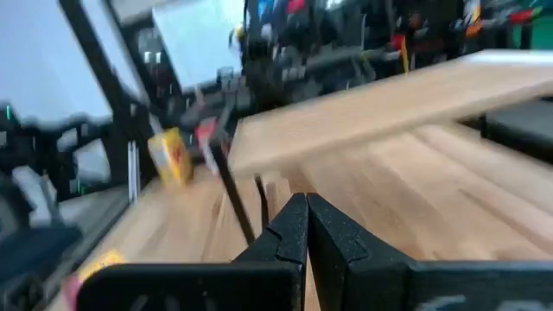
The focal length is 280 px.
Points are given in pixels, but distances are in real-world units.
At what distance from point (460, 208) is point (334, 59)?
35.13 inches

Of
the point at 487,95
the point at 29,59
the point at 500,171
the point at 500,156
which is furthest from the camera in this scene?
the point at 29,59

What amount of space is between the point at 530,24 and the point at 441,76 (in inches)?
110.64

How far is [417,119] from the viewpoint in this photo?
25.8 centimetres

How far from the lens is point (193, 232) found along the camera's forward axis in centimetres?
46.3

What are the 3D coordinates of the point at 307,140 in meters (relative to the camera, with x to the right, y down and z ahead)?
(0.026, -0.015, 0.283)

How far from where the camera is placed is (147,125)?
74.0cm

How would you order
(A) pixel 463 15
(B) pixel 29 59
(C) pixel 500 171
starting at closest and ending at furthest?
(C) pixel 500 171
(B) pixel 29 59
(A) pixel 463 15

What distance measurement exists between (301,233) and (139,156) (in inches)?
30.71

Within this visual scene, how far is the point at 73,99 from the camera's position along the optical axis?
89.50 inches

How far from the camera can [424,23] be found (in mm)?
2320

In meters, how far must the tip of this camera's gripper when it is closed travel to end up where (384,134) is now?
0.177

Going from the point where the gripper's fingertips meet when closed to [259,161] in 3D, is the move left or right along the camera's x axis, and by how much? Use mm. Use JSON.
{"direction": "left", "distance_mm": 32}

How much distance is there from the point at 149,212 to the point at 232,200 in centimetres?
39.0

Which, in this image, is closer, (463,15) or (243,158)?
(243,158)

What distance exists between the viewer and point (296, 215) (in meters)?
0.082

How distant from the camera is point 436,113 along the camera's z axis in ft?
0.846

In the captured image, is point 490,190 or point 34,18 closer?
point 490,190

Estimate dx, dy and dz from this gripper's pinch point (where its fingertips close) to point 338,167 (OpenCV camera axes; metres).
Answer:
(0.098, 0.004, 0.432)

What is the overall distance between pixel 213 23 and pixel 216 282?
365.9 centimetres

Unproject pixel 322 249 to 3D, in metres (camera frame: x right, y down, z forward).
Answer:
(0.011, 0.026, 0.078)

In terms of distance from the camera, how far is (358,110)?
1.088ft

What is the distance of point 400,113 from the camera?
28.2cm

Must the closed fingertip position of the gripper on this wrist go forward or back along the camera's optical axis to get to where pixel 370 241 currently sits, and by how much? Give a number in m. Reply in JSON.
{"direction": "back", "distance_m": 0.042}

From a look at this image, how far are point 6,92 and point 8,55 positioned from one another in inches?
9.98

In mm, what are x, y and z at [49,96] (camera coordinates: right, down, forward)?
(-1778, -453, 2120)

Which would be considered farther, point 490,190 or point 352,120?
point 490,190
